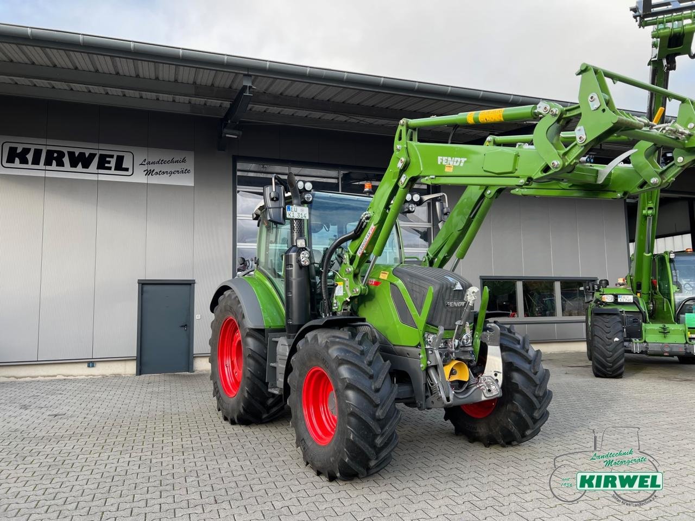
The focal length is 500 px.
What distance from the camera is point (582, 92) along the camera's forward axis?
11.1 feet

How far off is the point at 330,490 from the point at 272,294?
2413 mm

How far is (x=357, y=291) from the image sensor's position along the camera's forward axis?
4.46 m

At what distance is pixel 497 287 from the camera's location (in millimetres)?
12281

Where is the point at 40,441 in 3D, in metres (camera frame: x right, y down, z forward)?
(-3.09, 1.83, 5.06)

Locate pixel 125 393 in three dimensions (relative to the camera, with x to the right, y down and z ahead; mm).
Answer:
(-3395, 2027, 7668)

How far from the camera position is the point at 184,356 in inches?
381

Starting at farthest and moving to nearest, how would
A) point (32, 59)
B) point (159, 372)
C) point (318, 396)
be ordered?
point (159, 372)
point (32, 59)
point (318, 396)

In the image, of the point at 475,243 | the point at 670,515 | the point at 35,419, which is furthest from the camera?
the point at 475,243

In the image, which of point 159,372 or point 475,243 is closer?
point 159,372

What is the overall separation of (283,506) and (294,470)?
0.70 m

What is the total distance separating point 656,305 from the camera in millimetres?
9773

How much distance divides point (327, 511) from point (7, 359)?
7.79 m

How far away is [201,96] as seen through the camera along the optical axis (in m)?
9.02

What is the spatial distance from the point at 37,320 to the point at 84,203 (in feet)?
7.32

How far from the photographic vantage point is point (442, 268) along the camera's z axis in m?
4.95

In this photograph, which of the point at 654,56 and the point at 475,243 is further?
the point at 475,243

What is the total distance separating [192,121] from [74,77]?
2.27 m

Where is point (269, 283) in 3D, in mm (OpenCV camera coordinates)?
(-898, 258, 5746)

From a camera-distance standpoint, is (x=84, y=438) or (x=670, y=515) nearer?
(x=670, y=515)

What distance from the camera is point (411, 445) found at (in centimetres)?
475

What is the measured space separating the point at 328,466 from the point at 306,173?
8059 millimetres

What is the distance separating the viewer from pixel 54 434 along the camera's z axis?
529 centimetres
